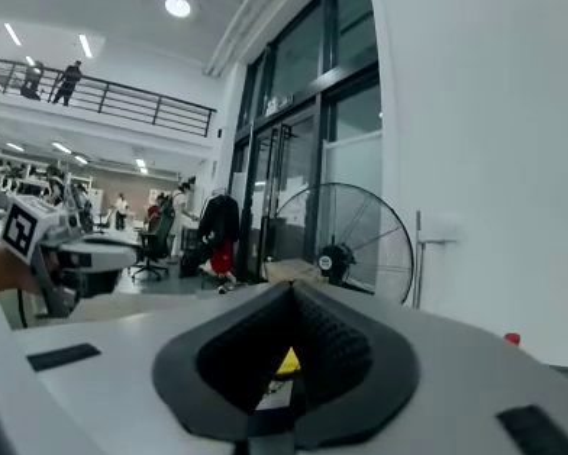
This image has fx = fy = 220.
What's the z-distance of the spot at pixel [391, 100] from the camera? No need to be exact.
It's about 102 centimeters away.
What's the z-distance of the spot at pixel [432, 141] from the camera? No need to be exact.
It's about 86 centimeters away.
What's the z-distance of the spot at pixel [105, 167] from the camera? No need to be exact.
It's about 547 centimeters away.
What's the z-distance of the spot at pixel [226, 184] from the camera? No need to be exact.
It's about 423 centimeters away.
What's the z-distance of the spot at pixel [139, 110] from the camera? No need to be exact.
It's about 392 centimeters away.
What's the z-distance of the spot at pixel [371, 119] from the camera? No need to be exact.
It's about 153 centimeters away.
